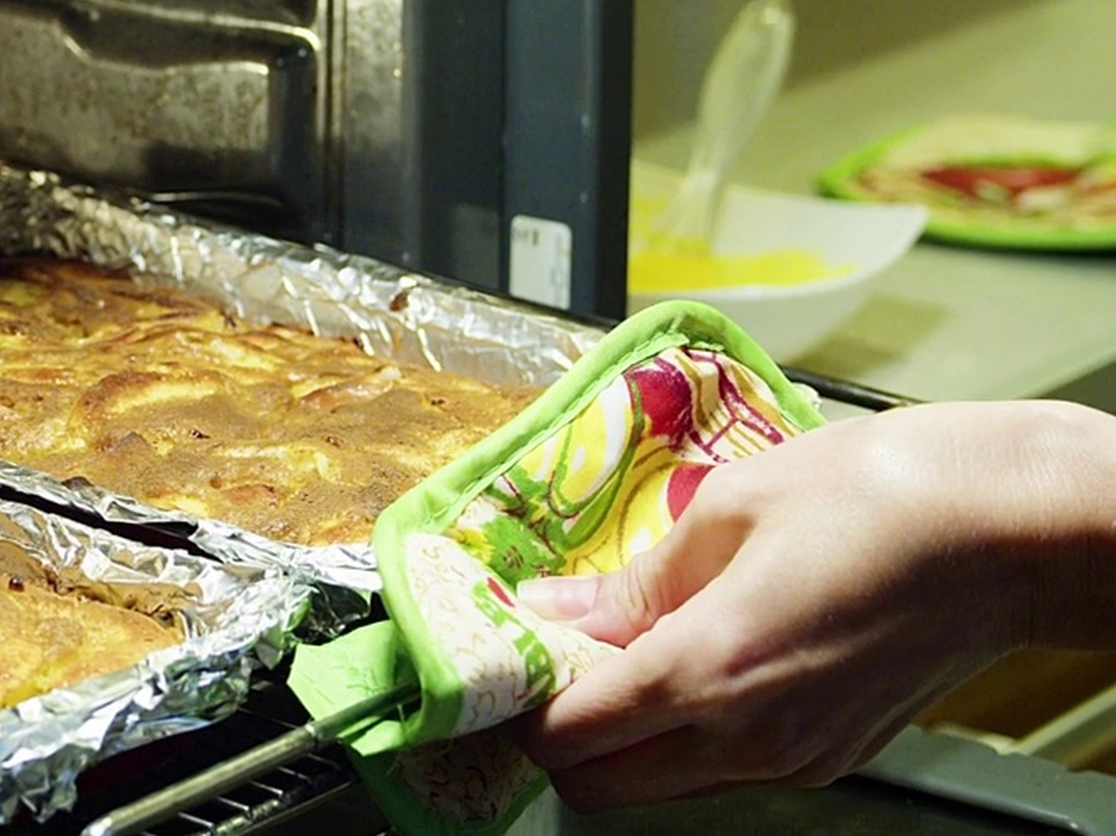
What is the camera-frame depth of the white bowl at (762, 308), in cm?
248.8
